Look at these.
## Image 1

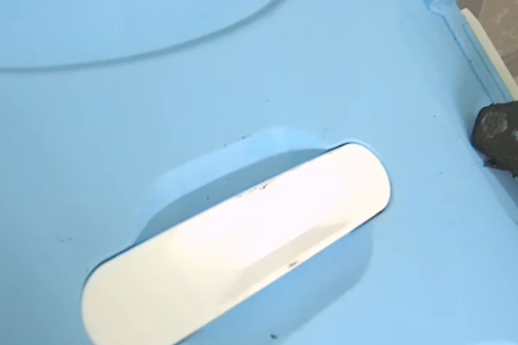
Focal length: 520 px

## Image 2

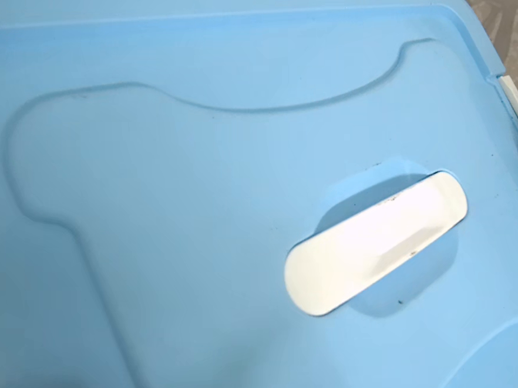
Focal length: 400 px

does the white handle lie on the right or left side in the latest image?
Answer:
right
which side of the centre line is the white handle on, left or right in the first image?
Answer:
left
